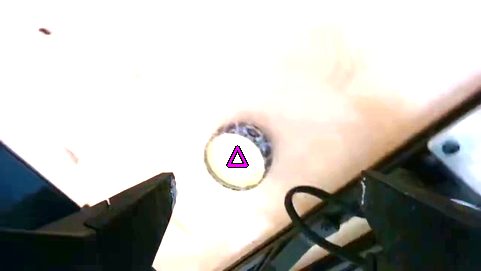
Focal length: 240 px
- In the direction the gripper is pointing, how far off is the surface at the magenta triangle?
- Roughly 10.0 centimetres.
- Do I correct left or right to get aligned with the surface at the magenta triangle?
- Left.
